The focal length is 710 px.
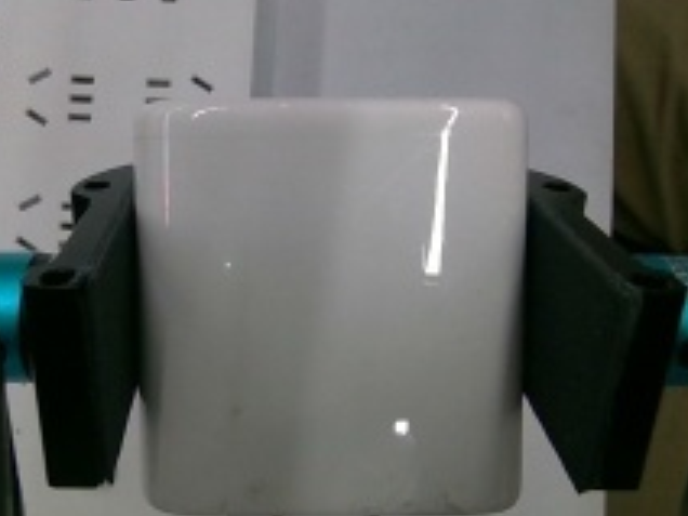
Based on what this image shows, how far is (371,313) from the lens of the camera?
77mm

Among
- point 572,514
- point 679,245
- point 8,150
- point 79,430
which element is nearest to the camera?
point 79,430

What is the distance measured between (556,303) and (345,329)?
0.072 feet

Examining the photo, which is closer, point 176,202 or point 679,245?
point 176,202

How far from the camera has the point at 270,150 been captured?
0.075 metres

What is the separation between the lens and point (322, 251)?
75 mm

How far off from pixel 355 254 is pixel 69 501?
0.600 feet

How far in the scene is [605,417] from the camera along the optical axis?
6.9cm

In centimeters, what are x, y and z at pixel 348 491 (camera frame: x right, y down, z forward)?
(0.0, 2.6, 8.1)

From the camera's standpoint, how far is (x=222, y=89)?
0.734ft

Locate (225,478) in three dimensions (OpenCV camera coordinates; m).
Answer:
(-0.014, 0.025, 0.081)

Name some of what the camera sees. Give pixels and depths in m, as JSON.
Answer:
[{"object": "white plug adapter", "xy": [326, 309], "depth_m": 0.076}]

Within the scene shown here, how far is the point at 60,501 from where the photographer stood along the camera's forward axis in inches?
8.53

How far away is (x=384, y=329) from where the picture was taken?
0.254 ft

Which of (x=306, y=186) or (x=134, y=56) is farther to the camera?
(x=134, y=56)

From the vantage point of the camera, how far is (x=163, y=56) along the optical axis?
0.222m

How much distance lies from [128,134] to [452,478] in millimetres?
173
